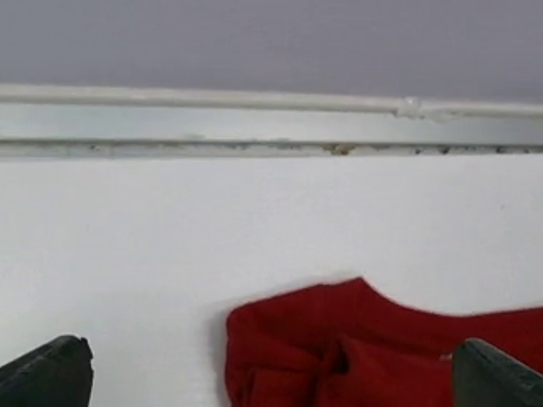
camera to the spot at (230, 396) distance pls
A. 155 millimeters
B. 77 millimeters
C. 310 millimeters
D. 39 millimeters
C.
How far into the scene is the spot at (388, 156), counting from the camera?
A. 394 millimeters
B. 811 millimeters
A.
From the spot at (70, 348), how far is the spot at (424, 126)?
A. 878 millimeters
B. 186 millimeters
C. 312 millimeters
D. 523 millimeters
C.
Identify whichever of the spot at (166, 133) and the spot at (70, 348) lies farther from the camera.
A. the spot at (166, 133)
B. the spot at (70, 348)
A.
